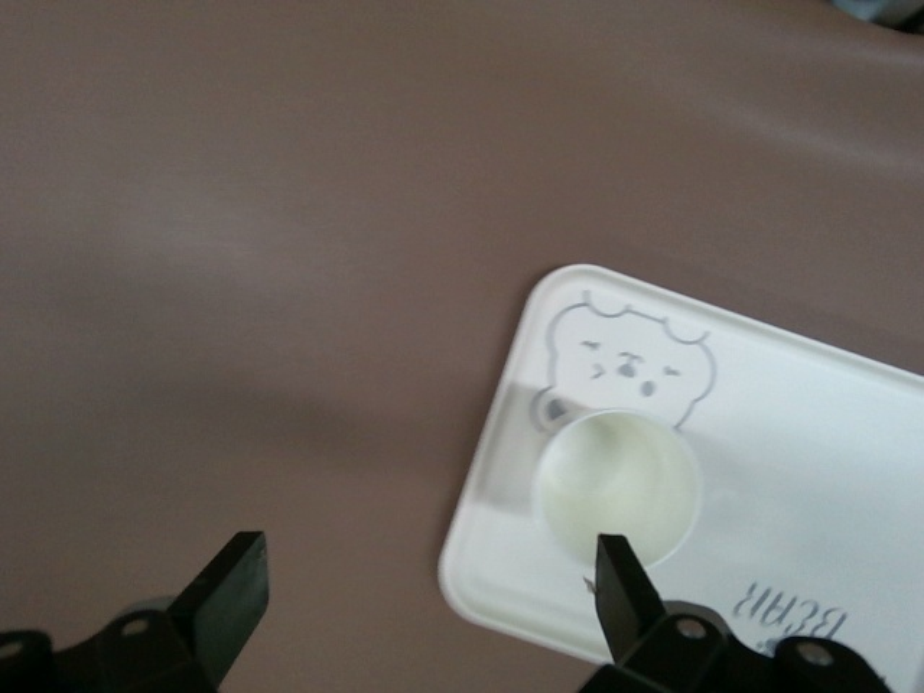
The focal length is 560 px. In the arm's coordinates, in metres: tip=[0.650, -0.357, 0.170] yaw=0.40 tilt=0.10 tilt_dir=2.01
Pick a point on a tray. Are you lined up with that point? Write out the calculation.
Tray: pixel (803, 432)
Going straight down, the gripper lands at: (451, 460)
Offset right in the picture ≈ 0.213 m
Offset up in the picture ≈ 0.013 m
Picture right, in the arm's axes = (cos(yaw), sin(yaw)) = (cos(0.40), sin(0.40)) = (0.921, 0.389)
Picture up, in the arm's axes = (-sin(yaw), cos(yaw)) = (-0.389, 0.921)
Move = offset right * picture right + offset up * picture up = 0.213 * (0.921, 0.389) + 0.013 * (-0.389, 0.921) = (0.191, 0.095) m
New position = tip + move = (0.650, -0.357) + (0.191, 0.095) = (0.841, -0.262) m
Distance to move = sqrt(0.191^2 + 0.095^2) = 0.213 m
Lined up (within 0.02 m)? 0.213 >= 0.02, so no
